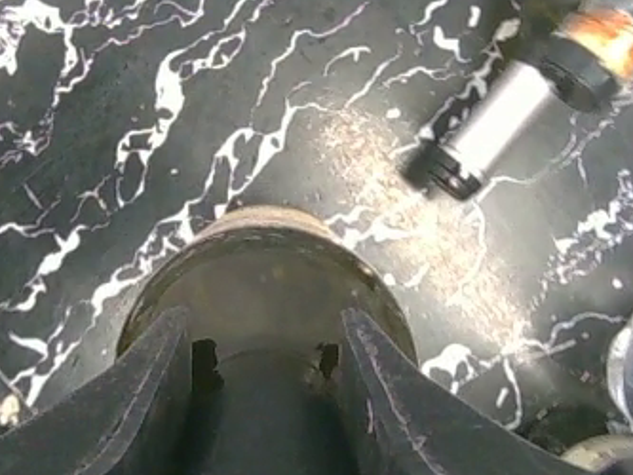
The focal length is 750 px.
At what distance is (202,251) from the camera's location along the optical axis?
0.182 metres

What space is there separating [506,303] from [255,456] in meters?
0.339

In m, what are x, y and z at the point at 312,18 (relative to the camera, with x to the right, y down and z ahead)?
(-0.002, -0.119, 0.402)

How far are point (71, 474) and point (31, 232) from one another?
0.358 m

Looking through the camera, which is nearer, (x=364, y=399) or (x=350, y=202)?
(x=364, y=399)

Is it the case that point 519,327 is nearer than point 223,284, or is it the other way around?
point 223,284

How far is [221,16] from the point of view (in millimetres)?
399

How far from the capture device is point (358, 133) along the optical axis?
1.338 ft

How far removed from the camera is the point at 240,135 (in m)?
0.404

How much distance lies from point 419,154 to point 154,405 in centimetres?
32.7

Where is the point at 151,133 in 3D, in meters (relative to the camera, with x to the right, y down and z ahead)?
(-0.090, -0.056, 0.401)

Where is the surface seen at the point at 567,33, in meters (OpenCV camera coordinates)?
(0.084, -0.069, 0.255)

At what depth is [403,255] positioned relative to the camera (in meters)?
0.413

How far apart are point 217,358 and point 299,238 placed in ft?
0.137

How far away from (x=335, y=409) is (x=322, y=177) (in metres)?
0.280

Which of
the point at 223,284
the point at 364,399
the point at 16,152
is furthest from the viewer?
the point at 16,152

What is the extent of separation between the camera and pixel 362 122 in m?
0.408

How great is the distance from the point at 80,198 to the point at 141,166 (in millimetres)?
38

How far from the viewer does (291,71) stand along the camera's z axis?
1.324 feet

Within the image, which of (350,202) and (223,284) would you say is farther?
(350,202)

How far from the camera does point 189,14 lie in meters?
0.398

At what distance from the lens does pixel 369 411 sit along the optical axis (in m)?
0.103

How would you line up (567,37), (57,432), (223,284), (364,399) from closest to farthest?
(57,432) → (364,399) → (223,284) → (567,37)
